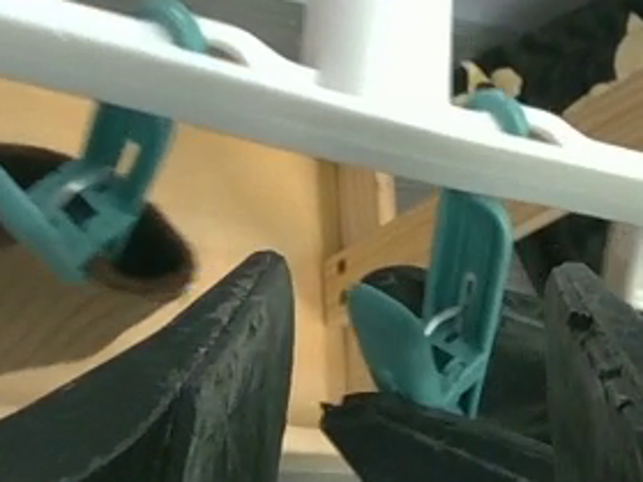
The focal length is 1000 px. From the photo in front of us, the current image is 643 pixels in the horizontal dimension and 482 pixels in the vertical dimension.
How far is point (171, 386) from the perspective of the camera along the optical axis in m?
0.093

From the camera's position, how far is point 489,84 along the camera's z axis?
2.733 feet

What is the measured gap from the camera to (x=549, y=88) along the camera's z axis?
0.829 m

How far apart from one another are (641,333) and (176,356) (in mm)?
48

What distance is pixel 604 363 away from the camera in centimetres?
9.6

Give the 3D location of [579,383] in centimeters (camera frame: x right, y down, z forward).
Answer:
(2.7, 1.5, 10.3)

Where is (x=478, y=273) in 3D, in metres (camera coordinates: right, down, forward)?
(0.028, 0.006, 0.177)

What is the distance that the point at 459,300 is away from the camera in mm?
179

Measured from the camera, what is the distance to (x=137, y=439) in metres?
0.080

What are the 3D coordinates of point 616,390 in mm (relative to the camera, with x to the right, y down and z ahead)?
(27, 13, 89)

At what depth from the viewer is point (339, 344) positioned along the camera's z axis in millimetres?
683

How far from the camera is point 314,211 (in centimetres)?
71.2

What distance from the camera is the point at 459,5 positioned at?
2.904ft
